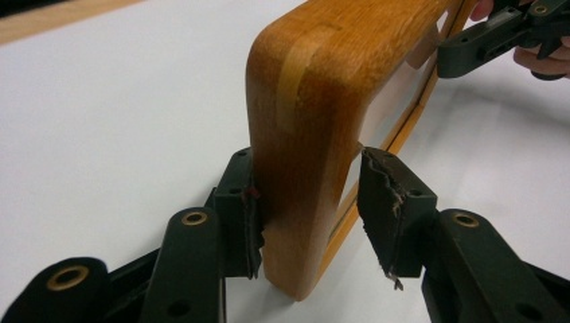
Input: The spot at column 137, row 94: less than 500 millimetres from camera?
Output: yes
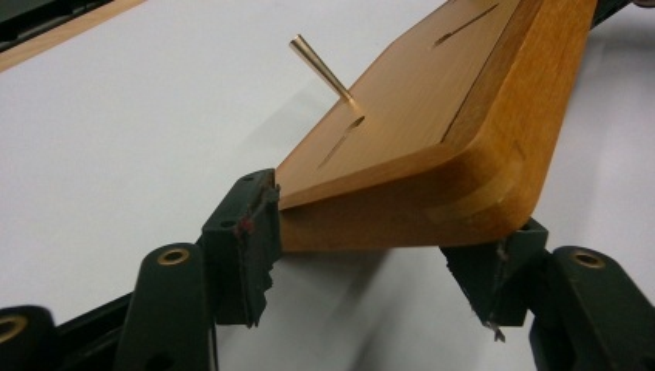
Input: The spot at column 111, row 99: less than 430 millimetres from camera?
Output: yes
